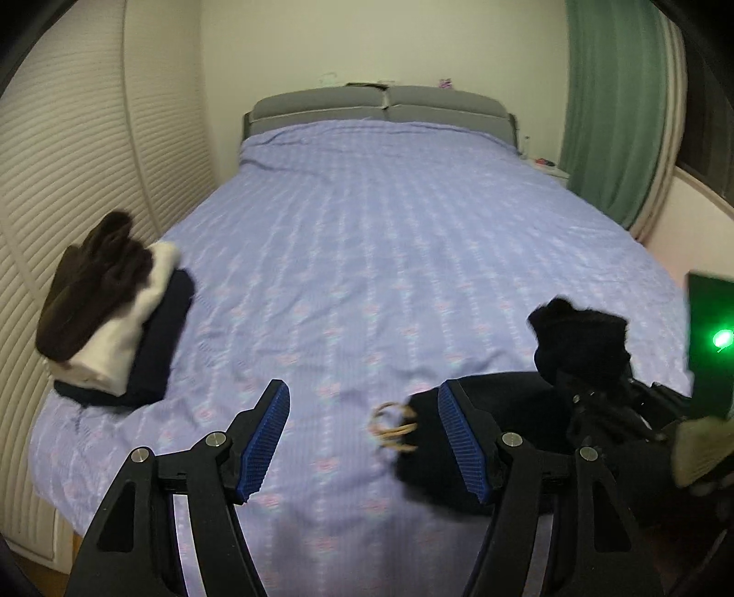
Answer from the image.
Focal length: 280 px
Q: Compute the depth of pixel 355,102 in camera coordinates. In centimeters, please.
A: 148.4 cm
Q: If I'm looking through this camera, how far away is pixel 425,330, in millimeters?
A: 374 mm
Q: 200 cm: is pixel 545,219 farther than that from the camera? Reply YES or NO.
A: NO
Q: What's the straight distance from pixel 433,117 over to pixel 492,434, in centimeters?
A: 194.8 cm
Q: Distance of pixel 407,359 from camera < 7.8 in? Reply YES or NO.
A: NO
